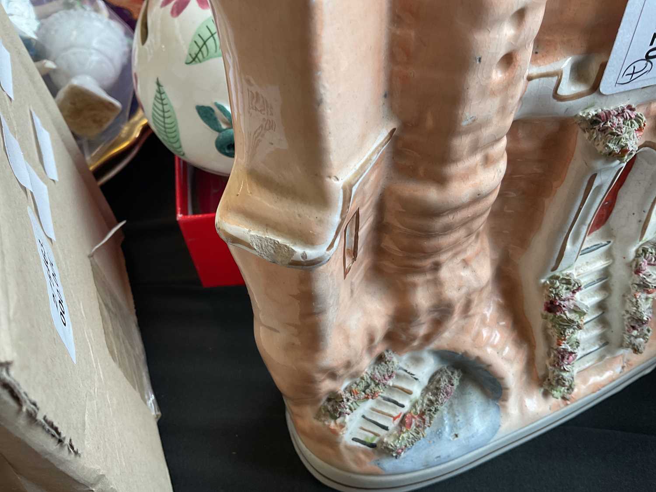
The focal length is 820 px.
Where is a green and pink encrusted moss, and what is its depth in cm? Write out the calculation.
Location: (563, 332)
Edge pixels: (560, 397), (565, 273)
Apparent span = √((565 - 560)² + (397 - 273)²) = 124 px
Real span ≈ 4.3 cm
Depth = focal length × real span / apparent span = 820 × 4.3 / 124 = 28.4 cm
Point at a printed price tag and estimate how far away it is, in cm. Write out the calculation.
Location: (54, 287)
Edge pixels: (30, 208), (73, 363)
Apparent span = √((73 - 30)² + (363 - 208)²) = 161 px
Real span ≈ 4.5 cm
Depth = focal length × real span / apparent span = 820 × 4.5 / 161 = 22.9 cm
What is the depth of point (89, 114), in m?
0.38
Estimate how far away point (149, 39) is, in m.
0.31
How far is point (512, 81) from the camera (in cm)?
21.4
